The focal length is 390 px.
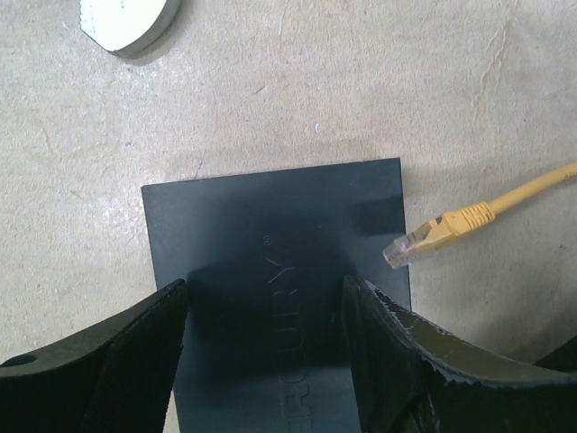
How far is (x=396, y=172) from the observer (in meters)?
0.152

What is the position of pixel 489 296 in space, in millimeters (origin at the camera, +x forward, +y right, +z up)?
(173, 90, -36)

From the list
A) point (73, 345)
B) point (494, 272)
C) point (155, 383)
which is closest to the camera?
point (73, 345)

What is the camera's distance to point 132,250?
0.173 meters

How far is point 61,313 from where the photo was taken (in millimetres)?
177

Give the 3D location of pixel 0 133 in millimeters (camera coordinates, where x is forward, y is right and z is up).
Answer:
(168, -125, 36)

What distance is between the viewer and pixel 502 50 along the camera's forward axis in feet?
0.523

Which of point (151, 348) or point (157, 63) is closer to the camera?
point (151, 348)

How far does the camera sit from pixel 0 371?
6.4cm

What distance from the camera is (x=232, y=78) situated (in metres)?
0.163

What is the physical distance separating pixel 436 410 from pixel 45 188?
17.5 cm

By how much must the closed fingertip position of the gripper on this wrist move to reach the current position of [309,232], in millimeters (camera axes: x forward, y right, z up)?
(1, 15, 19)

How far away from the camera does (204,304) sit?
150 millimetres

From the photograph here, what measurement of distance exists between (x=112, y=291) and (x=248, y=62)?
0.118 metres

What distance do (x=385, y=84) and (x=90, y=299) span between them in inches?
6.35

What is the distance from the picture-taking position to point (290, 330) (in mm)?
151

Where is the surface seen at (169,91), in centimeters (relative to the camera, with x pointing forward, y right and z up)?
(16.4, -5.0, 5.3)

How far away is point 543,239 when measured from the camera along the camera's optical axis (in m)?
0.169

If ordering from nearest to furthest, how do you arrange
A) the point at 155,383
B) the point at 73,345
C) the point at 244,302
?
the point at 73,345 → the point at 155,383 → the point at 244,302

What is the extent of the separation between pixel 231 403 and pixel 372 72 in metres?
0.147

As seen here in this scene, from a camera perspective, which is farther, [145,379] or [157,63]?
[157,63]

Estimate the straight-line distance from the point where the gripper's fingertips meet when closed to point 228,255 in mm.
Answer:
19

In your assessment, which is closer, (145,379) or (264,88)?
(145,379)

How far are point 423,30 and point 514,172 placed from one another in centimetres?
7.2

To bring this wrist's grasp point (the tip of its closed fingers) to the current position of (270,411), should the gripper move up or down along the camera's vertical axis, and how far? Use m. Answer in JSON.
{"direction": "down", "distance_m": 0.053}

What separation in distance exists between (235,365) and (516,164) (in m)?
0.144

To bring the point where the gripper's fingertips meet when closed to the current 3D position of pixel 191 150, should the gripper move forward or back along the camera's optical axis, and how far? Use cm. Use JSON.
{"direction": "forward", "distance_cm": 1.9}
